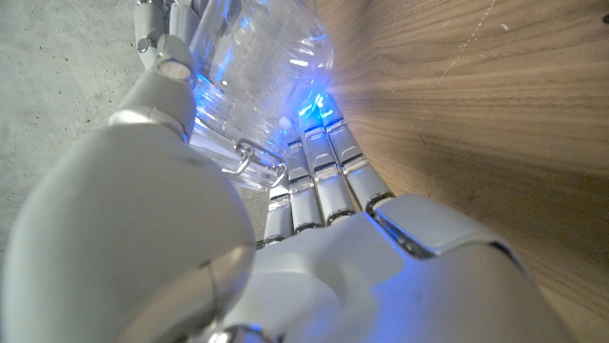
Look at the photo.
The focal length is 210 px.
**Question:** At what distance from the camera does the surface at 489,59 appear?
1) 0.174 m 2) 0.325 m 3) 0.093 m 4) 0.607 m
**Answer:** 1

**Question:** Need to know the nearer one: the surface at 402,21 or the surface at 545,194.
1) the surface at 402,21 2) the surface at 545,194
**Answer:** 2

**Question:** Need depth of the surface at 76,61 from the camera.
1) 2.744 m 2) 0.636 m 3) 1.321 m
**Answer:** 2

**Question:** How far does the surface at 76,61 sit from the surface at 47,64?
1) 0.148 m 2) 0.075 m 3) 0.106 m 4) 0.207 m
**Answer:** 2

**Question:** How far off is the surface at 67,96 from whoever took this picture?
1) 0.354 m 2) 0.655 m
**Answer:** 2

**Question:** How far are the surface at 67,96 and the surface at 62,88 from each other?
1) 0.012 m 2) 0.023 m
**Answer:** 2

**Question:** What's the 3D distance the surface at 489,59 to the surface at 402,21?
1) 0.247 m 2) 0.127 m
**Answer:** 2

